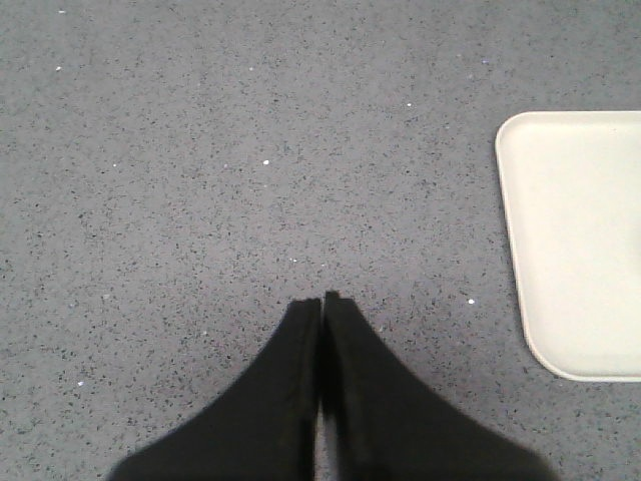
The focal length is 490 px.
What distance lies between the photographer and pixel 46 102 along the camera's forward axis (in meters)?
0.468

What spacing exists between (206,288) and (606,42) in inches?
17.12

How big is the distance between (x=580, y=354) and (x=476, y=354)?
7.1 cm

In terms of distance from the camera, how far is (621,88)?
44.9 centimetres

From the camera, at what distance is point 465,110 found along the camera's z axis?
17.57 inches

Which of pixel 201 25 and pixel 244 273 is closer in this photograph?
pixel 244 273

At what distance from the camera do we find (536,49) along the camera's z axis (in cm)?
47.4

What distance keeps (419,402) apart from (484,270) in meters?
0.325

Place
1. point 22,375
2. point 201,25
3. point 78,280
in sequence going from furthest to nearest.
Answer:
point 201,25, point 78,280, point 22,375

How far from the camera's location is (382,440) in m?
0.064

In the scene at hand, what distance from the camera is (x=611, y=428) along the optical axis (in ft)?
1.079

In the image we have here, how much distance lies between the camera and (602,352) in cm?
34.8

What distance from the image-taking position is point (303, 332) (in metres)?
0.102

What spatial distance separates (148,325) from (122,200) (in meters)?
0.113

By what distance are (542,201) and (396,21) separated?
0.233m

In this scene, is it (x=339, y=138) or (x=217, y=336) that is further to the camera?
(x=339, y=138)

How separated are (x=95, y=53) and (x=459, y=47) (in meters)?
0.359

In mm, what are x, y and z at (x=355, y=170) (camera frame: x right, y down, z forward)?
(29, -41, 424)

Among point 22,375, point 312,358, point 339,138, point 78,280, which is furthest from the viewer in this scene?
point 339,138

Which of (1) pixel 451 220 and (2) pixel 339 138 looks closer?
(1) pixel 451 220

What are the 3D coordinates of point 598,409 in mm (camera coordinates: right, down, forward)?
(187, 129, 334)

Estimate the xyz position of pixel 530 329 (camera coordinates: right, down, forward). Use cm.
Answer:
(15.0, 8.0, 35.5)

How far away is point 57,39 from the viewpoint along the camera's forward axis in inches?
19.82
